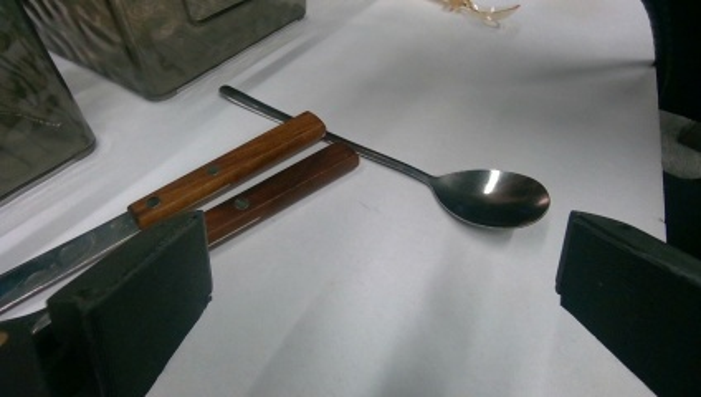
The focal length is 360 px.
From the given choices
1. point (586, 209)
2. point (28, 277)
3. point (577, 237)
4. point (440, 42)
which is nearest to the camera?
point (577, 237)

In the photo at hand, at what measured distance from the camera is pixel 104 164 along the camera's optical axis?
17.0cm

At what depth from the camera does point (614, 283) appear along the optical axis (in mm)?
66

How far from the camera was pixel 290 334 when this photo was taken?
129 mm

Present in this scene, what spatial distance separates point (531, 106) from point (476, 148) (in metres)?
0.065

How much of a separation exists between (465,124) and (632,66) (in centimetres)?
18.0

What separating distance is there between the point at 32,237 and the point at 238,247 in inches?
3.23

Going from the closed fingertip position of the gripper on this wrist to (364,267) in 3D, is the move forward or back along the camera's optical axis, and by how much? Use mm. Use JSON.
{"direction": "forward", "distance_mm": 35}

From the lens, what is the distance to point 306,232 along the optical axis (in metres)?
0.157

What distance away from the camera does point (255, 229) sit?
15.6 centimetres

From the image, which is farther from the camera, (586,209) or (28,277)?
(586,209)

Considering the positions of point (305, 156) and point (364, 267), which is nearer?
point (364, 267)

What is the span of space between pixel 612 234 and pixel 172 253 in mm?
85

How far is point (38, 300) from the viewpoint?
127mm

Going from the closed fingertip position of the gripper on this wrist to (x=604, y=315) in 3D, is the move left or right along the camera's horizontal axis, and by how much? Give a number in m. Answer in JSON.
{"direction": "right", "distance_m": 0.039}

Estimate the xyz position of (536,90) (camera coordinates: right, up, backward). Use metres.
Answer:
(0.129, 0.076, -0.249)

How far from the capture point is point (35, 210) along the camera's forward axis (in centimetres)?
15.1

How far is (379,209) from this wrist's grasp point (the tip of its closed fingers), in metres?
0.056

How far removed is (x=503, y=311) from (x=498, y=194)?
0.174ft

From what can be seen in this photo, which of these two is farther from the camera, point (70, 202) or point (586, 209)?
point (586, 209)

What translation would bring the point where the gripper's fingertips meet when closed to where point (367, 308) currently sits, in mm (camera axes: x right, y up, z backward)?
(-3, -35, -24)

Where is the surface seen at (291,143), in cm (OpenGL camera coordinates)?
(-2.9, 2.8, -17.9)

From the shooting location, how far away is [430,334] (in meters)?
0.134

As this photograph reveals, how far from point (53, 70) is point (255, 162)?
0.088 m

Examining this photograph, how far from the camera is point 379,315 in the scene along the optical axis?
0.449 feet

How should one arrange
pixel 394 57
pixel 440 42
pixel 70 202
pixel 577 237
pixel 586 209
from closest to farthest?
pixel 577 237 < pixel 70 202 < pixel 586 209 < pixel 394 57 < pixel 440 42

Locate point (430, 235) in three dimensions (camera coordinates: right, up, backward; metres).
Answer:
(0.036, -0.017, -0.162)
